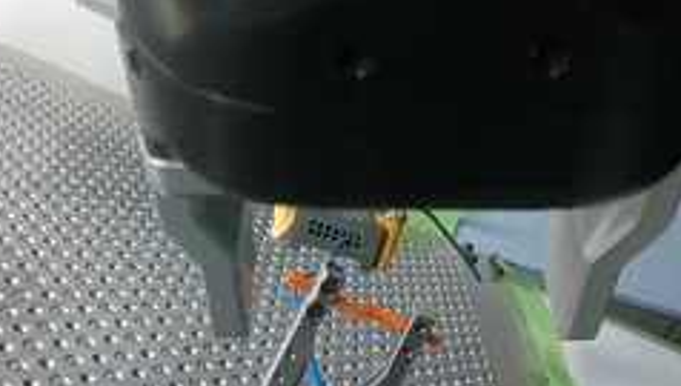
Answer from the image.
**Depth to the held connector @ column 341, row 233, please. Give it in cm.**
Approximately 42.7 cm.

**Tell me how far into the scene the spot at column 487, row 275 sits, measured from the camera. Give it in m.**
Its depth is about 0.823 m.

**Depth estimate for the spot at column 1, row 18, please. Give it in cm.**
I'd say 106.1 cm.

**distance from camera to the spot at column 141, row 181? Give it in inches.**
Estimated at 26.2 in.

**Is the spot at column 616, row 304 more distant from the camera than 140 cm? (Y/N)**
N.

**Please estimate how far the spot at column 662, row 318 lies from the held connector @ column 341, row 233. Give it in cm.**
It comes to 62.3 cm.

